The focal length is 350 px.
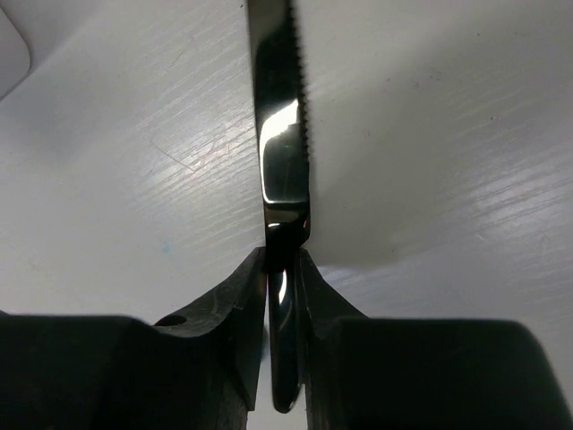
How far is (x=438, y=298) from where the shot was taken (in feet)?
0.48

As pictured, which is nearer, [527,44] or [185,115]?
[527,44]

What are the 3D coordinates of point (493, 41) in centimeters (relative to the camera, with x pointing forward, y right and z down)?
(10.9, 6.2, -5.3)

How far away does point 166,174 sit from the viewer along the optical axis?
14.7 cm

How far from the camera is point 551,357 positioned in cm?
14.7

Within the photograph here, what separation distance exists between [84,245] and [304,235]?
0.11m

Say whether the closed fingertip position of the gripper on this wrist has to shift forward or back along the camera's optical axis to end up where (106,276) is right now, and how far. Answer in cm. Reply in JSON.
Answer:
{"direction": "forward", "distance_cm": 2.6}

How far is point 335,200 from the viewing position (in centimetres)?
13.8

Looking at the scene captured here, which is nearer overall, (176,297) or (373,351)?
(373,351)

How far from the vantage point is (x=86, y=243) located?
169 millimetres

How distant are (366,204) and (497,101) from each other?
2.19 inches

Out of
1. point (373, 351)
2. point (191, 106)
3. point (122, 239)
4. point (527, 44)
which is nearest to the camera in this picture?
point (373, 351)

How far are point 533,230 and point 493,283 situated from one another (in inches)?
1.01

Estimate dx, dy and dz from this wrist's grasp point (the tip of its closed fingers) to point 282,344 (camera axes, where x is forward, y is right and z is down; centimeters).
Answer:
(1.1, 0.0, 4.1)

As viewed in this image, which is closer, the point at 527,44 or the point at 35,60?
the point at 527,44

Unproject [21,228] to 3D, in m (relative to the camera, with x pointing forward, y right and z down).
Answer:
(0.173, -0.136, 0.008)

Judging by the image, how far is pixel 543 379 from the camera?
3.1 cm

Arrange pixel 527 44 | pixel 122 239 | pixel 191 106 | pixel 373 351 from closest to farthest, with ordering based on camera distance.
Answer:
1. pixel 373 351
2. pixel 527 44
3. pixel 191 106
4. pixel 122 239

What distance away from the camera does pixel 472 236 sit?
0.13 meters

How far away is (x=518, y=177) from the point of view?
4.82 inches

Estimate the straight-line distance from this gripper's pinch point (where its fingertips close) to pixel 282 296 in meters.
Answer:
0.02

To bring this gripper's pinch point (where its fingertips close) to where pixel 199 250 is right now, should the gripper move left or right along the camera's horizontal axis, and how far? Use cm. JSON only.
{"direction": "left", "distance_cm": 3.7}

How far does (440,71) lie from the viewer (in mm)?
114

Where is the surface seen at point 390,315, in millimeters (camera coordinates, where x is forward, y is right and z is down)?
(153, 42, 45)

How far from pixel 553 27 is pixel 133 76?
5.62 inches

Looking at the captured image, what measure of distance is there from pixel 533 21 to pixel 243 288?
0.384 ft

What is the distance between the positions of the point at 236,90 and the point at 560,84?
107mm
